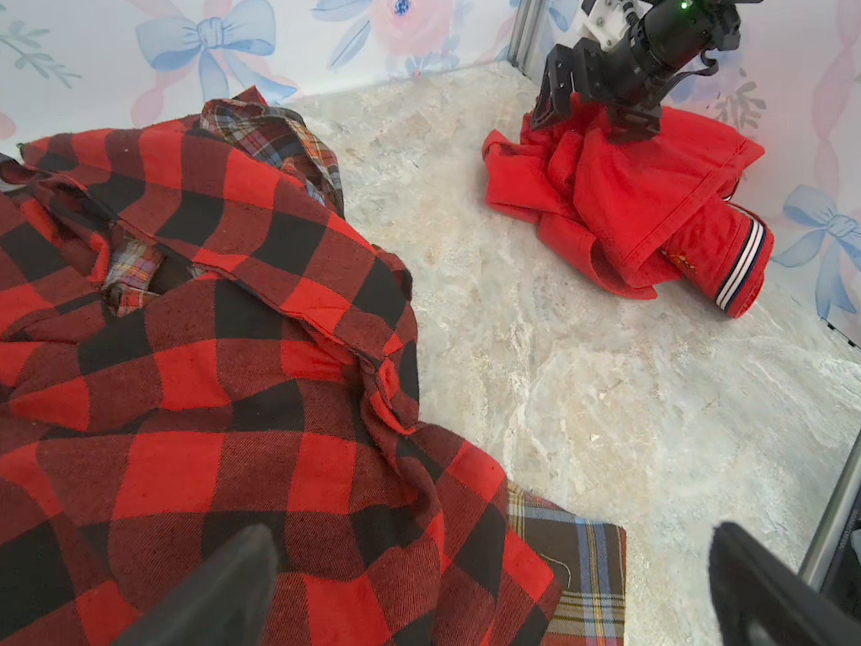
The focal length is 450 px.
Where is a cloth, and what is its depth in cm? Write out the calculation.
Pixel: (629, 210)
Edge pixels: (488, 174), (764, 223)
Apparent size = √((764 - 488)² + (223 - 174)²) = 280 px
Real size ≈ 31.4 cm
Depth = focal length · real size / apparent size = 450 · 31.4 / 280 = 50.5 cm
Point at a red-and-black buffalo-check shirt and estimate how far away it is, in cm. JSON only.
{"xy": [111, 439], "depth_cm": 22.1}
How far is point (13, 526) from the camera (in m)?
0.234
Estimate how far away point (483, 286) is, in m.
0.474
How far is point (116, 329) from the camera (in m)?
0.272
